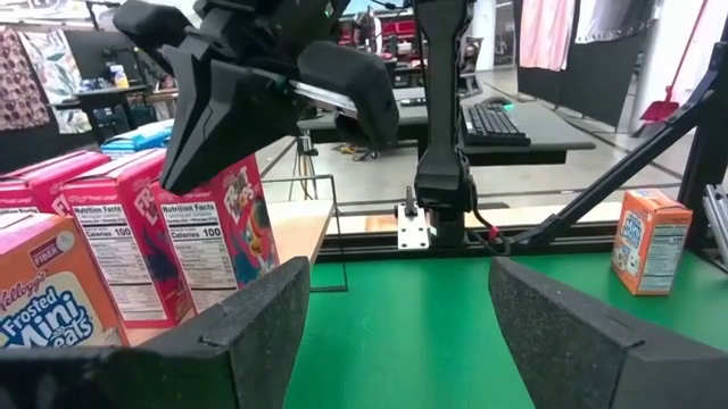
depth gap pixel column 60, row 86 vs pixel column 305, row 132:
355.3 cm
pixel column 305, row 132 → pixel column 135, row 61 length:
357.2 cm
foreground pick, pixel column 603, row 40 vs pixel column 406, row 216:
Pixel column 406, row 216
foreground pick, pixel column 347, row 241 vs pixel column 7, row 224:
Pixel column 7, row 224
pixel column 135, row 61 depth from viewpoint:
361.5 cm
